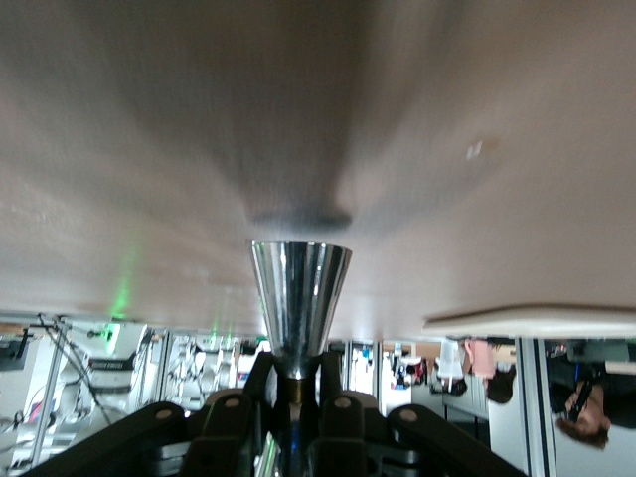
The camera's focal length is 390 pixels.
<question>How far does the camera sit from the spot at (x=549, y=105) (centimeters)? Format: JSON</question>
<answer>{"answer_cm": 7.4}</answer>
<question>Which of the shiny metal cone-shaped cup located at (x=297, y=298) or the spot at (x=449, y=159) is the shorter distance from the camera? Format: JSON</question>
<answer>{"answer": "spot at (x=449, y=159)"}</answer>
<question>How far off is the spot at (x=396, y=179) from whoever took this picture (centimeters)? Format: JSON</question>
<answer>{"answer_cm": 10.9}</answer>
